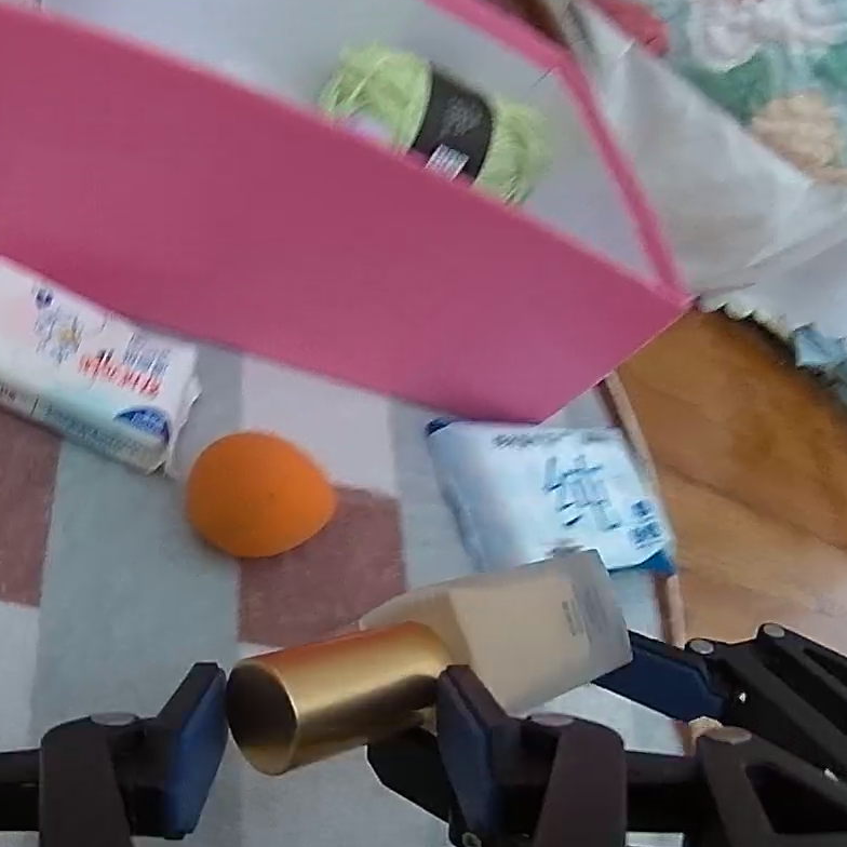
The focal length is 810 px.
Operator: If y counts upward from the bottom of the image, does max(y of the orange makeup sponge, y of the gold cap near (305, 704)) equal the y of the orange makeup sponge?
1) yes 2) no
Robot: 1
Operator: If you could just squeeze the orange makeup sponge through an opening, would the pink box near (136, 138) make it through that same opening?
1) yes 2) no
Robot: 2
Operator: To tow the orange makeup sponge toward the nearer side edge of the picture, do you pull it right?
1) no 2) yes
Robot: 1
Operator: In a right-to-left scan of the image, is the orange makeup sponge met before or after the midpoint?
1) after 2) before
Robot: 1
Operator: Would recording the width of the pink box near (136, 138) in place of the width of the orange makeup sponge underestimate or overestimate the true width of the orange makeup sponge?
1) underestimate 2) overestimate
Robot: 2
Operator: Is the sign of range_to(the gold cap near (305, 704)) minus range_to(the orange makeup sponge) positive or negative?
1) negative 2) positive
Robot: 1
